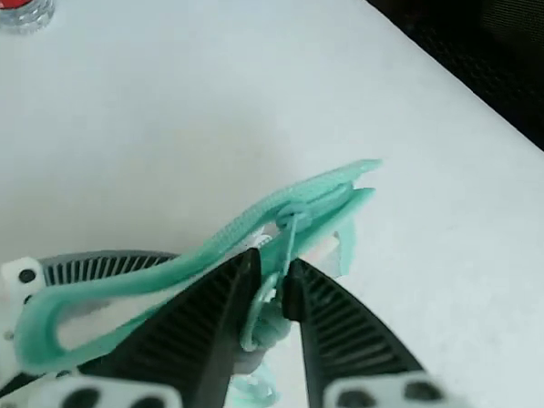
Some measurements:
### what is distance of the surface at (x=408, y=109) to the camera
16.3 inches

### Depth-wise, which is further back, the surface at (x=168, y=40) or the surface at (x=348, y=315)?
The surface at (x=168, y=40)

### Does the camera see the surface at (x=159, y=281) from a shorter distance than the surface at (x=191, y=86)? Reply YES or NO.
YES

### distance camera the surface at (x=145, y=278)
6.1 inches

